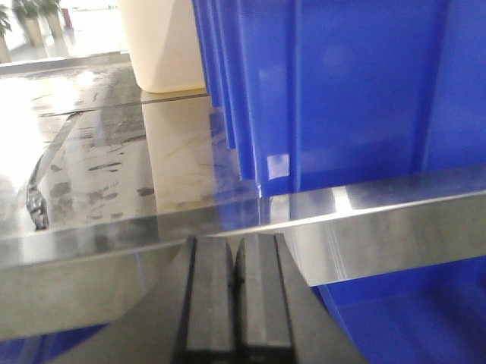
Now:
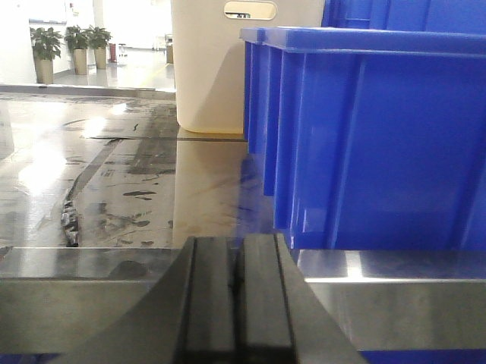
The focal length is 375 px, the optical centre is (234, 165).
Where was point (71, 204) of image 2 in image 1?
[36, 187]
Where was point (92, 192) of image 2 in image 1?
[56, 172]
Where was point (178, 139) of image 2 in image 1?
[140, 104]
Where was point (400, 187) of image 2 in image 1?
[357, 121]
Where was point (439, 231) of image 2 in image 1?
[400, 158]
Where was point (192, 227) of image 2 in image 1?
[161, 192]
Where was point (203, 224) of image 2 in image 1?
[172, 187]
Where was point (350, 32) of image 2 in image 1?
out of view
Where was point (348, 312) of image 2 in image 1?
[318, 250]
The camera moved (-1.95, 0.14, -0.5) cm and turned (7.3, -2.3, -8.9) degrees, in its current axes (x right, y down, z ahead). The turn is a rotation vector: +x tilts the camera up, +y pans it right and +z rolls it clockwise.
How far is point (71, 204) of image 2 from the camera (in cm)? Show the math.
Same point in image 1: (36, 187)
Lens distortion: small
Corrected for the turn = (36, 187) rotated by (-7.3, 2.3, 8.9) degrees = (48, 205)
Shift in x = 48 - 71 = -23 px
Pixels from centre = 48 - 234 = -186 px
Depth = (focal length × move right - pixels from centre × move ahead) / shift = (375 × (-1.95) - (-186) × (-0.5)) / (-23) = (-731.25 - 93) / (-23) = -824.25 / (-23) = 35.8 cm
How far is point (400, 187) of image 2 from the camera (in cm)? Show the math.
Same point in image 1: (357, 121)
Lens distortion: small
Corrected for the turn = (357, 121) rotated by (-7.3, 2.3, 8.9) degrees = (375, 189)
Shift in x = 375 - 400 = -25 px
Pixels from centre = 375 - 234 = 141 px
Depth = (focal length × move right - pixels from centre × move ahead) / shift = (375 × (-1.95) - 141 × (-0.5)) / (-25) = (-731.25 - (-70.5)) / (-25) = -660.75 / (-25) = 26.4 cm
